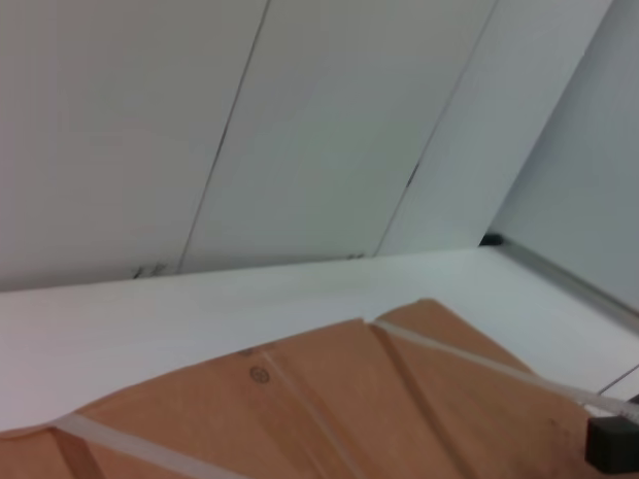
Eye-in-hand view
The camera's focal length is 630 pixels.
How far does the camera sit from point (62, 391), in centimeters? 42.6 centimeters
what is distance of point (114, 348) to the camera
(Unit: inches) 19.2 inches
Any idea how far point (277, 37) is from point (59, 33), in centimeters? 19.5 centimeters
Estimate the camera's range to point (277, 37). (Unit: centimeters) 57.0 centimeters
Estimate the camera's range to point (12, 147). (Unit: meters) 0.462 meters
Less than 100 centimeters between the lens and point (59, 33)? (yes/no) yes
